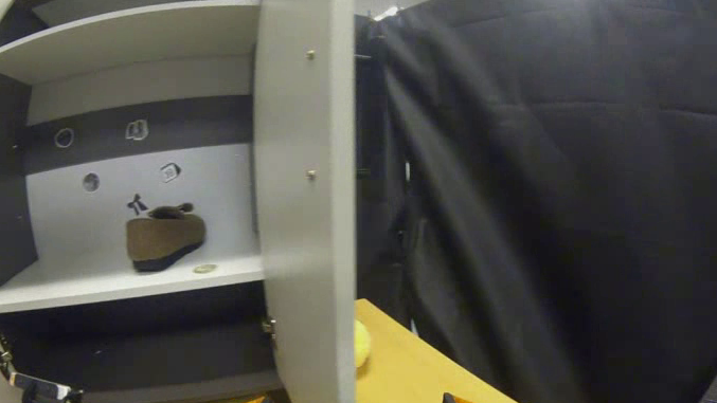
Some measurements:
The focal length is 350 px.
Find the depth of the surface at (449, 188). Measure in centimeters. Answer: 108.5 centimeters.
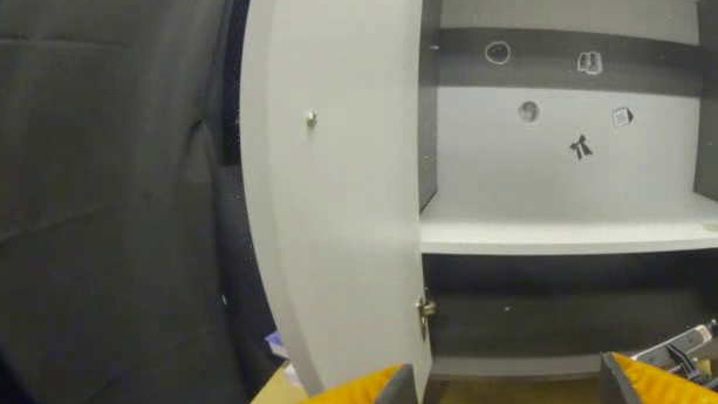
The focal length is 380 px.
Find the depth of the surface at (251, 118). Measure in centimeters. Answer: 14.6 centimeters.
